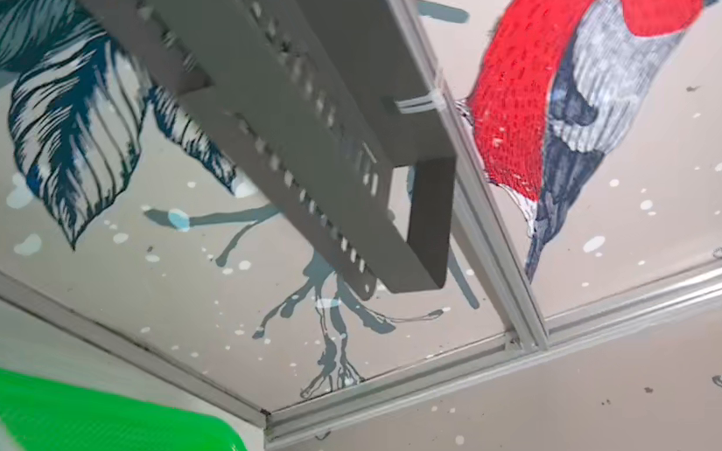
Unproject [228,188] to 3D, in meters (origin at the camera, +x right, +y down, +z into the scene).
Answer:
(-0.117, -0.028, 0.565)

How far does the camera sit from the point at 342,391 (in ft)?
2.860

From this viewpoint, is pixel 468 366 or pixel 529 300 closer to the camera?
pixel 529 300

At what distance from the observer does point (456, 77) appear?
49.8 centimetres

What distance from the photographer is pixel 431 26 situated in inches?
18.30

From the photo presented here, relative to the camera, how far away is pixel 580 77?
50.9 cm

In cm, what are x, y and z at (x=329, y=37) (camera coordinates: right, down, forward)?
(-1.7, -11.0, 40.6)

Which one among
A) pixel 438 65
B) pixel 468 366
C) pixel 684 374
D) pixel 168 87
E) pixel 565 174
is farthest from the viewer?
pixel 468 366

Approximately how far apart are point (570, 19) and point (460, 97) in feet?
0.331

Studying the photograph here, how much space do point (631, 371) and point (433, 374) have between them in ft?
0.890

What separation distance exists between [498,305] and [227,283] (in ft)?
1.104

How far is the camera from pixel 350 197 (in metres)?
0.331

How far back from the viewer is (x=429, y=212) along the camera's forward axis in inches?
17.87

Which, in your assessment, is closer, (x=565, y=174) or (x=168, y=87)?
(x=168, y=87)

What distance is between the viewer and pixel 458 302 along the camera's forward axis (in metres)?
0.740

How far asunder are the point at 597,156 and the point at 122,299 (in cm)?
51.2

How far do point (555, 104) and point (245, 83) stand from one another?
0.340 metres

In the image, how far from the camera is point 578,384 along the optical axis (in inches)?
28.83

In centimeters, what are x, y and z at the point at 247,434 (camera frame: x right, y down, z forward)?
(-15.4, 27.3, 80.6)

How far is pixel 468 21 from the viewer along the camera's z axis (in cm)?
46.4

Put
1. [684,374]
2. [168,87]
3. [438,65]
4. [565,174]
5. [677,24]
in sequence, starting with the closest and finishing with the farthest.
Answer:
[168,87]
[438,65]
[677,24]
[565,174]
[684,374]

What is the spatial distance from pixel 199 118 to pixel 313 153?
0.054 metres

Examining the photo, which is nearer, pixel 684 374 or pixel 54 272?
pixel 54 272
